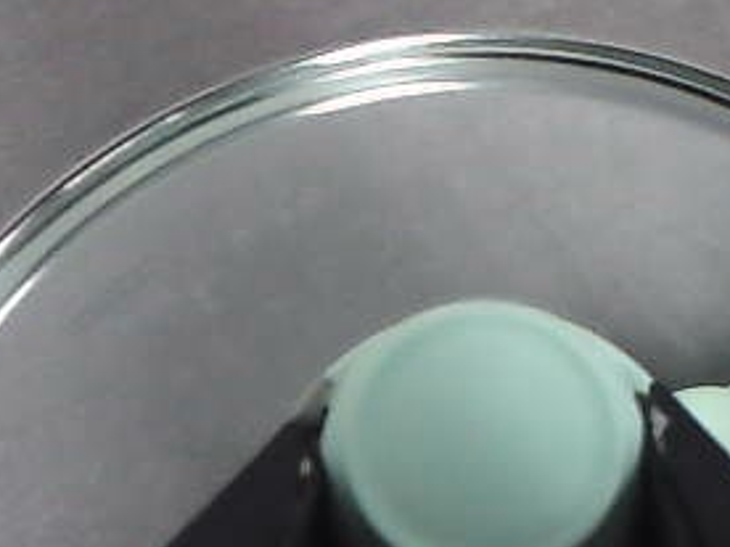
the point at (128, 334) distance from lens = 169 millimetres
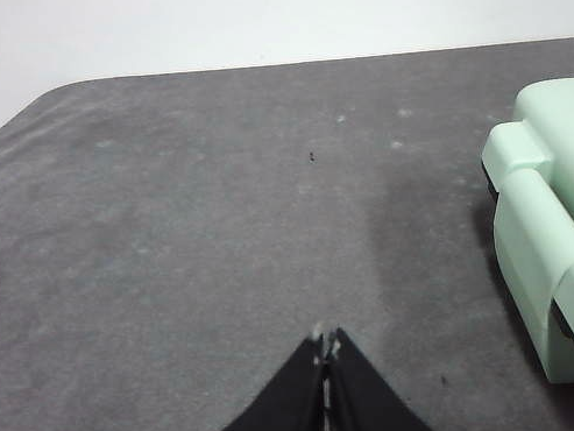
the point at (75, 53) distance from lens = 712 millimetres
